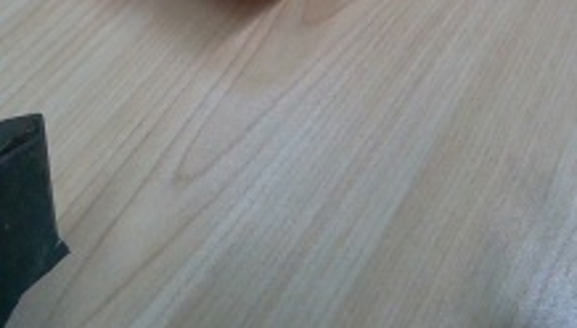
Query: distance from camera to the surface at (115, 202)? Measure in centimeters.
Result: Approximately 13.6 cm
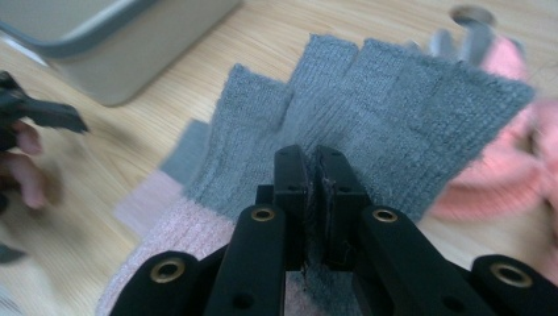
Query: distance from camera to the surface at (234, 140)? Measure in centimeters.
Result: Approximately 14.6 cm
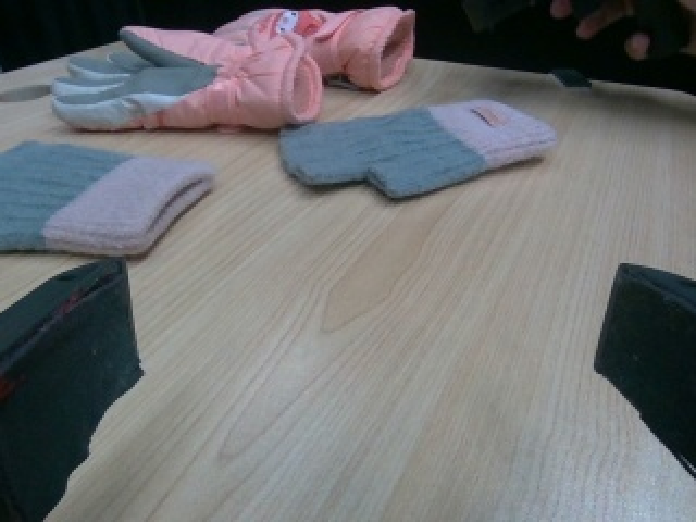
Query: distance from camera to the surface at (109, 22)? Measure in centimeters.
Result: Approximately 126.0 cm
